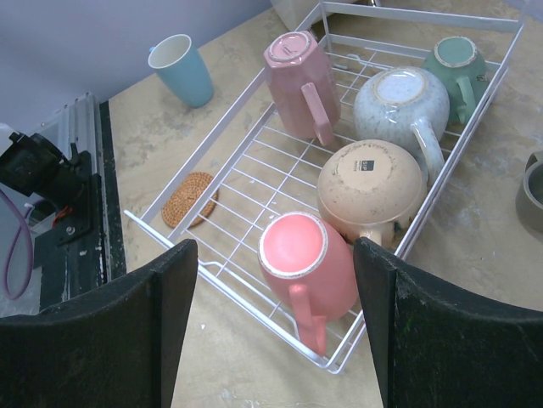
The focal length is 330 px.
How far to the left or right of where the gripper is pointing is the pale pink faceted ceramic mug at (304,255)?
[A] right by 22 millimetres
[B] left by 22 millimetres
A
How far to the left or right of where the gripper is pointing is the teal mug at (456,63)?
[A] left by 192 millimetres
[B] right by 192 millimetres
B
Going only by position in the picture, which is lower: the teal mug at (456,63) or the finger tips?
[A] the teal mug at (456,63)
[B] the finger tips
B
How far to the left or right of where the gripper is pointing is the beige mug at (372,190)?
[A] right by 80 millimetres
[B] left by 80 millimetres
A
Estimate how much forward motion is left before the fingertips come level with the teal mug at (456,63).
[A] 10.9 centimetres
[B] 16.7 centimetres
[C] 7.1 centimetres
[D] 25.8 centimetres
D
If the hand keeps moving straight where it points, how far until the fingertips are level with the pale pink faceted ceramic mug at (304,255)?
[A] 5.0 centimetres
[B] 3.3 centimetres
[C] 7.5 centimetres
A
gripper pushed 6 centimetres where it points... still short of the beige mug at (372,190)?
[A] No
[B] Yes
B
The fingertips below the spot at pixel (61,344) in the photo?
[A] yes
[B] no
B
